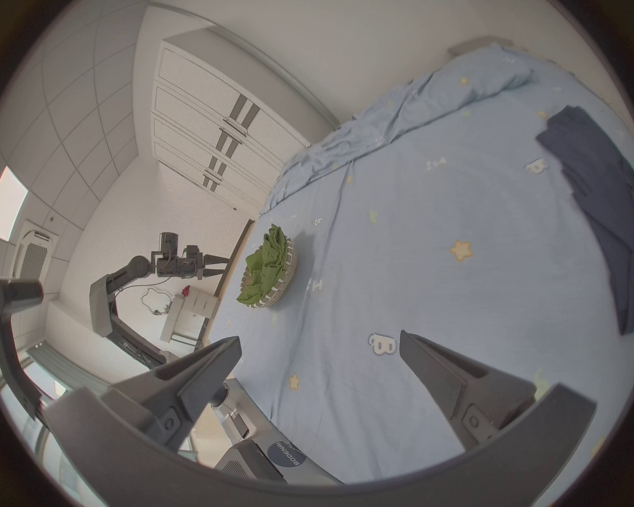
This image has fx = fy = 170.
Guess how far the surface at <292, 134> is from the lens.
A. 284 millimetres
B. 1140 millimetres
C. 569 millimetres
B
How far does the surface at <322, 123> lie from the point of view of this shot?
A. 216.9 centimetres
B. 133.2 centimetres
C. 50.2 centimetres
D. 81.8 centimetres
B
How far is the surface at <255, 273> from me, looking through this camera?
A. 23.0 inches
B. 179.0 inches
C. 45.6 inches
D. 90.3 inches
A
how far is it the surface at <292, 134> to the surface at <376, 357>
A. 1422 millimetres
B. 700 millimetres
A
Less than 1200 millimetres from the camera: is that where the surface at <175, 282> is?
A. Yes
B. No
B
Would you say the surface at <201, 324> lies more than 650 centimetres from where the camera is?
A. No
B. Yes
A
